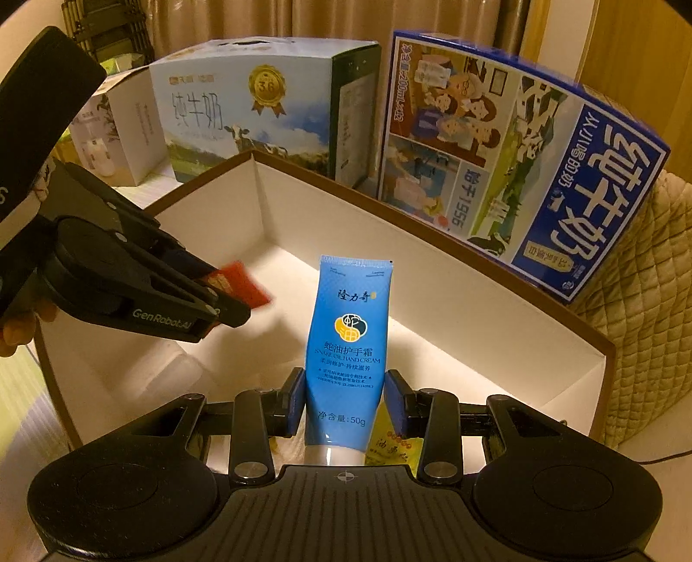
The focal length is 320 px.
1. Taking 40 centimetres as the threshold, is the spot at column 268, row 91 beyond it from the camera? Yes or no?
No
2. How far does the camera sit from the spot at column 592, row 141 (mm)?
189
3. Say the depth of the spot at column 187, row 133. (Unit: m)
0.344
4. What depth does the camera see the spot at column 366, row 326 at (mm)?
130
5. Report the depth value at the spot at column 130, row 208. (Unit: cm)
14.2
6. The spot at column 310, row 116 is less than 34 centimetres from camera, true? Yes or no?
Yes
